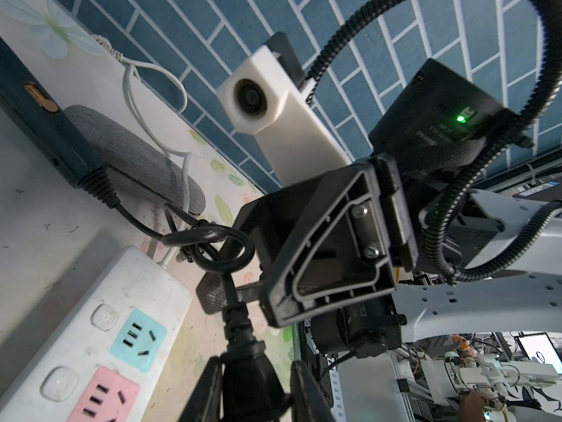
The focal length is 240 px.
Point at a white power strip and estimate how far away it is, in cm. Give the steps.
Location: (92, 299)
Edges: (55, 330), (148, 404)
Size in the image = √((148 - 55)² + (404 - 330)²) = 119 px
Physical size ≈ 7.8 cm
Depth = focal length × physical size / size in the image = 240 × 7.8 / 119 = 15.7 cm
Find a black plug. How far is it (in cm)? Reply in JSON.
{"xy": [246, 359], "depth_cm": 9.0}
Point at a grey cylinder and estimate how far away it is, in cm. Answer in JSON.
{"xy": [125, 157], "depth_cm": 22.6}
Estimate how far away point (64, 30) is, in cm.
27.4
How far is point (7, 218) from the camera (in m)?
0.171
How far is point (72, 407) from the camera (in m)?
0.137
